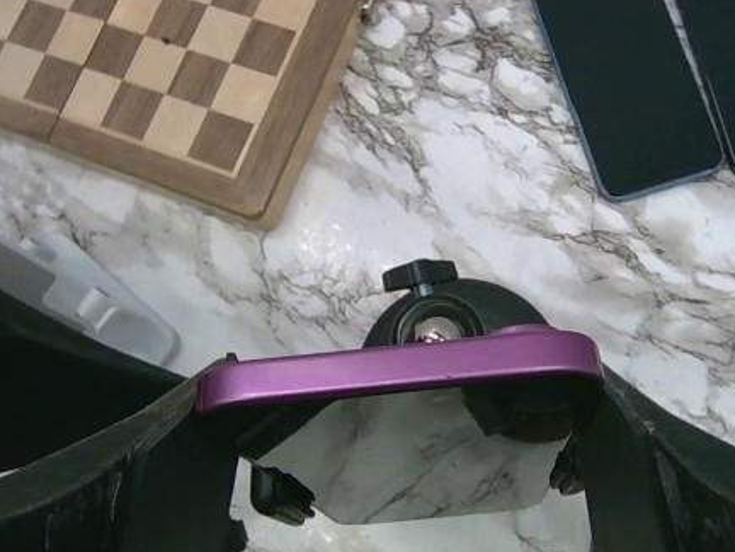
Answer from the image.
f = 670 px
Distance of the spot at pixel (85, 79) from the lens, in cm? Maybe 42.1 cm.
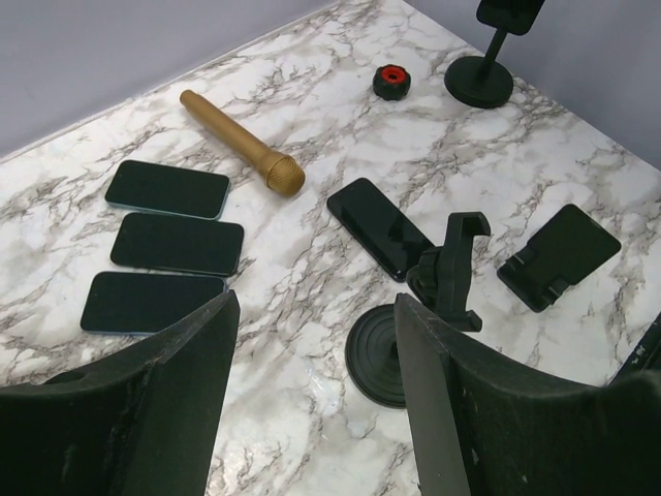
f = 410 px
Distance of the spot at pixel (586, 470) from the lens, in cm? Maybe 4.4 cm.
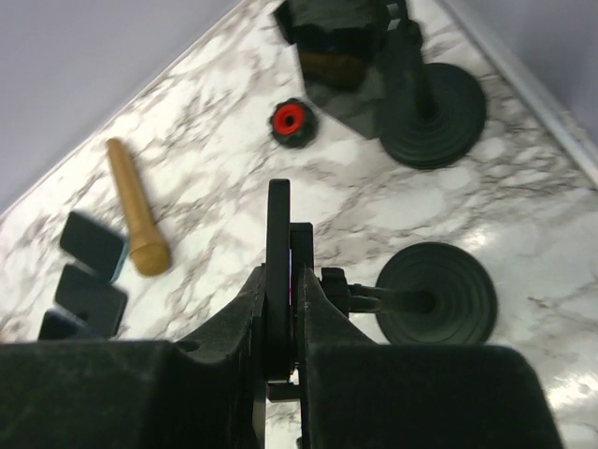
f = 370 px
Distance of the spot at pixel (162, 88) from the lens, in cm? Maybe 56.5 cm.
